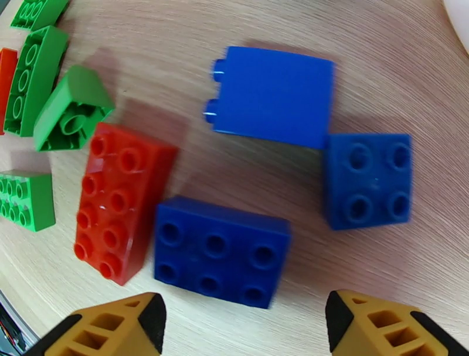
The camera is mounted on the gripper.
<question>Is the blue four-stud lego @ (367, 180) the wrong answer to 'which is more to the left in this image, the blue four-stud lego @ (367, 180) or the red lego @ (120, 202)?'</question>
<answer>yes</answer>
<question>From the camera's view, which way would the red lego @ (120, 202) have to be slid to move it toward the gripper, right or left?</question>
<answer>right</answer>
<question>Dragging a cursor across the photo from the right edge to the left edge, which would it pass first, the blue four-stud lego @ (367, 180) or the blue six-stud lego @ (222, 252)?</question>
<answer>the blue four-stud lego</answer>
